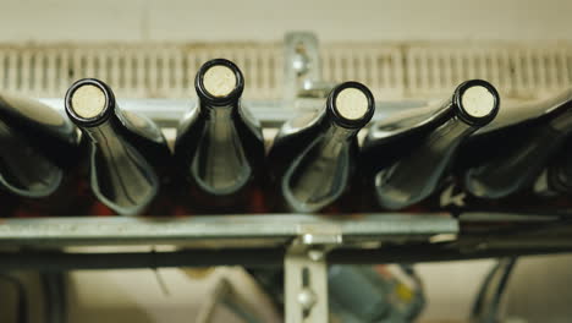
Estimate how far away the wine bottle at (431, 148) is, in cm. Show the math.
Edge pixels: (364, 168), (500, 102)
Actual span ≈ 15.5 cm
Span in pixels = √((500 - 364)² + (168 - 102)²) = 151 px
Focal length ≈ 560 px
Depth = focal length · actual span / span in pixels = 560 · 15.5 / 151 = 57.5 cm
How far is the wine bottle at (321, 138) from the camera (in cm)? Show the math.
Edge pixels: (345, 81), (303, 213)
Actual span ≈ 14.7 cm
Span in pixels = √((345 - 303)² + (213 - 81)²) = 139 px
Depth = focal length · actual span / span in pixels = 560 · 14.7 / 139 = 59.2 cm
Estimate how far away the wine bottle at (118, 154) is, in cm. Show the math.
Edge pixels: (92, 78), (138, 215)
Actual span ≈ 14.0 cm
Span in pixels = √((138 - 92)² + (215 - 78)²) = 145 px
Depth = focal length · actual span / span in pixels = 560 · 14.0 / 145 = 54.1 cm
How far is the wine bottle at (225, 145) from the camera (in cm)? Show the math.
Edge pixels: (219, 58), (219, 212)
Actual span ≈ 16.1 cm
Span in pixels = 212 - 58 = 154 px
Depth = focal length · actual span / span in pixels = 560 · 16.1 / 154 = 58.5 cm
